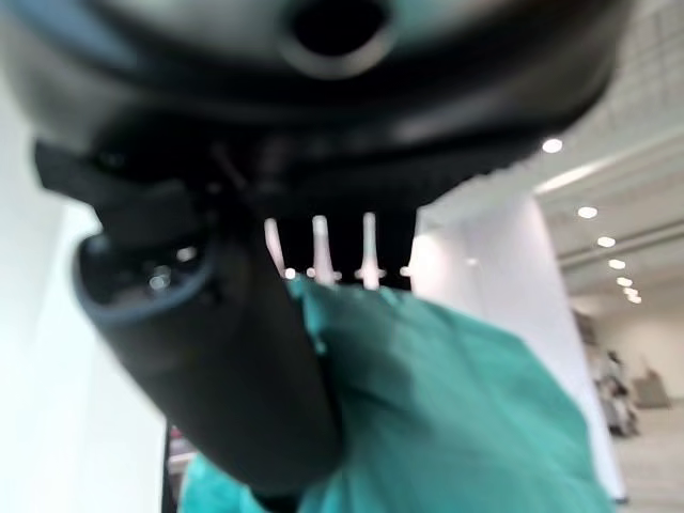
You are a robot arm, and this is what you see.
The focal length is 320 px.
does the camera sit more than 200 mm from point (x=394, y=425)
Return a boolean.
False
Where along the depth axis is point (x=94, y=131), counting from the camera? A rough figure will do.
About 54 mm.
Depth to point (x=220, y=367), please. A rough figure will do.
It's about 66 mm away.
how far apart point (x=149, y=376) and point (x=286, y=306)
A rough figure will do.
Around 30 mm, point to point.
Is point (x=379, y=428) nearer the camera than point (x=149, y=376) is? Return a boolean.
False
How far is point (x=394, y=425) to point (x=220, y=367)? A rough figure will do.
Best guess: 56 mm.
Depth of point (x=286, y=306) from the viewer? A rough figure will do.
74 mm or so.
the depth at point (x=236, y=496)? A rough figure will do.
The depth is 150 mm.
